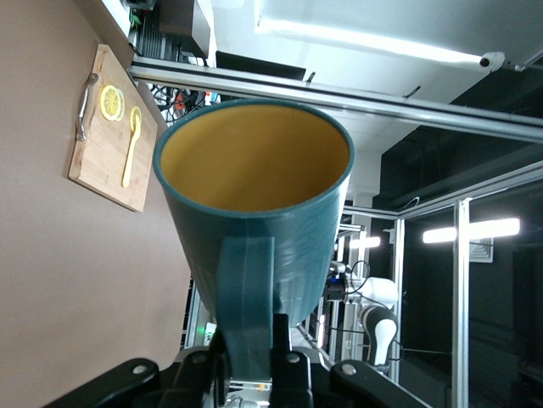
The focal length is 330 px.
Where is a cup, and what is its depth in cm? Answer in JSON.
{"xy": [253, 172], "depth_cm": 16.3}
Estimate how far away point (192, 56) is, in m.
0.88
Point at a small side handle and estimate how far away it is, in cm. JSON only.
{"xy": [81, 135], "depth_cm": 51.7}
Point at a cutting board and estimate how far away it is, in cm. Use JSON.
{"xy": [98, 159], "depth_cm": 57.2}
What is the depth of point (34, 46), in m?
0.40
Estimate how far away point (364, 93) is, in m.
0.71
